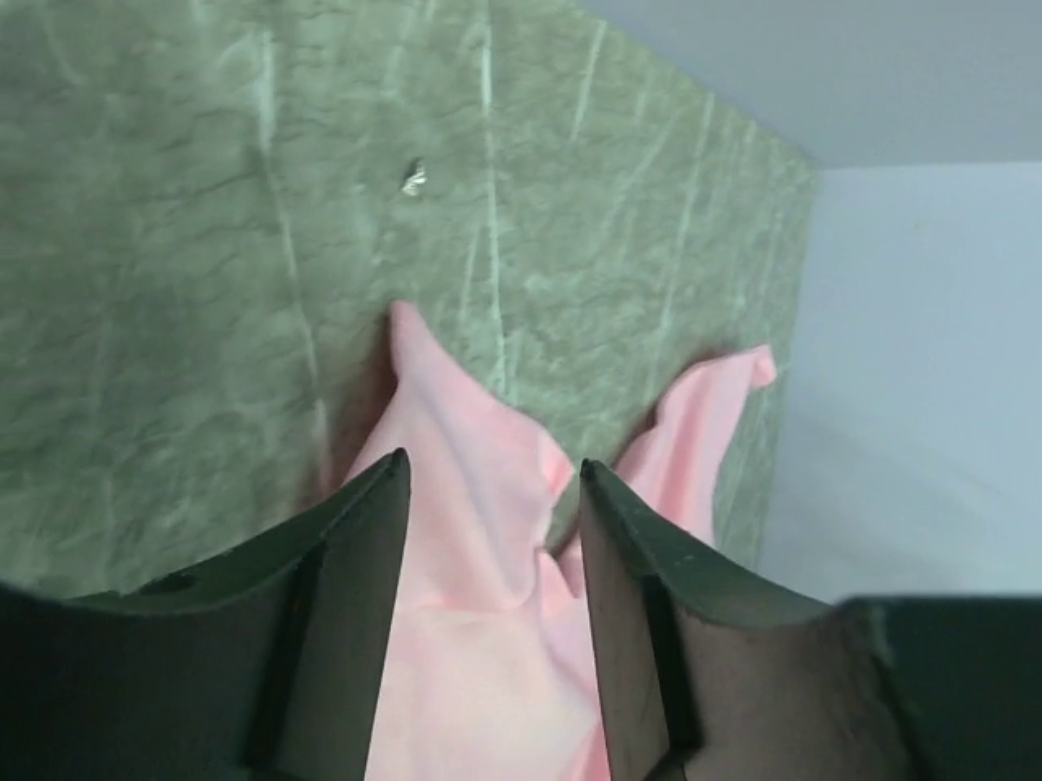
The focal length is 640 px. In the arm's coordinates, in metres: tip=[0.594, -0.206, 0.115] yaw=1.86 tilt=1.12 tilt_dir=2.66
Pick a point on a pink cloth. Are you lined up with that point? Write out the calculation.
Pink cloth: at (490, 676)
Spot straight below the gripper: (271, 420)
Offset right in the image ≈ 0.120 m
Offset up in the image ≈ -0.157 m
Image right, in the arm's axes = (cos(yaw), sin(yaw)) = (cos(1.86), sin(1.86)) = (-0.285, 0.958)
Image up, in the arm's axes = (-sin(yaw), cos(yaw)) = (-0.958, -0.285)
Move = offset right × image right + offset up × image up = 0.120 × (-0.285, 0.958) + (-0.157) × (-0.958, -0.285) = (0.116, 0.160) m
Goal = tip + move = (0.594, -0.206) + (0.116, 0.160) = (0.710, -0.046) m
Distance to move = √(0.116² + 0.160²) = 0.198 m
Lined up (within 0.02 m)? 0.198 ≥ 0.02, so no
